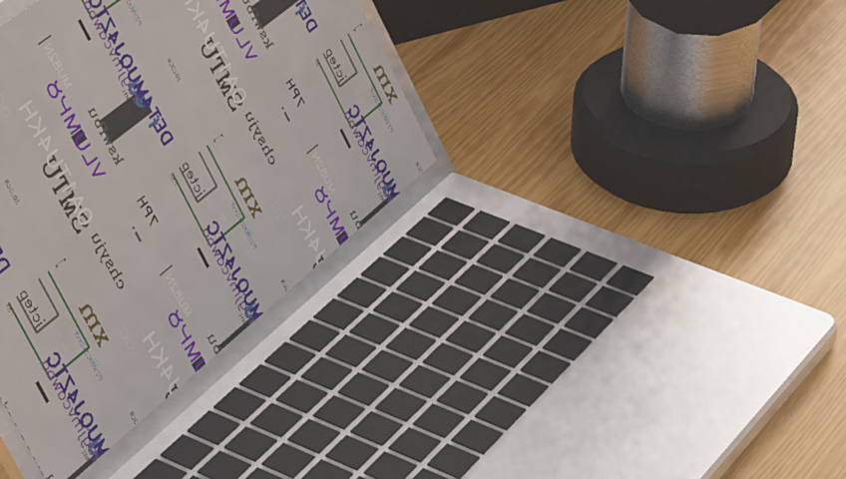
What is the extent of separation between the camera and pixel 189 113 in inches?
49.85

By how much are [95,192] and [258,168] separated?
98 mm

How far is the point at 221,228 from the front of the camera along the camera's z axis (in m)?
1.27

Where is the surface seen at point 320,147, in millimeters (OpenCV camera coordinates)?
(-46, -42, 1324)

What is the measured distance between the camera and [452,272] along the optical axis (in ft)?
4.33

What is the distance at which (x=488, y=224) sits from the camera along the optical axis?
1353mm

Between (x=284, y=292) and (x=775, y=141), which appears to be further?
(x=775, y=141)

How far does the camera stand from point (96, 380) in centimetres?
120.4

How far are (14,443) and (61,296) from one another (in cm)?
6.7

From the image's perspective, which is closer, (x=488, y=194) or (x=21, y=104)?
(x=21, y=104)

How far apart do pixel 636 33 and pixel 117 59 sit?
0.868 feet

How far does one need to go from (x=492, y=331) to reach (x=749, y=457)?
0.420 ft

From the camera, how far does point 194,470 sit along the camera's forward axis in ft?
3.96

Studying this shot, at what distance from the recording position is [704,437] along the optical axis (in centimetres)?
123.4

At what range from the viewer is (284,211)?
51.19 inches

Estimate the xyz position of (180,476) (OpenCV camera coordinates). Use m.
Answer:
(-0.100, 0.097, 1.202)

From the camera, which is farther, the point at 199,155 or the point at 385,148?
the point at 385,148

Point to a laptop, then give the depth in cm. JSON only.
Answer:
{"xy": [328, 274], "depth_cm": 131.5}
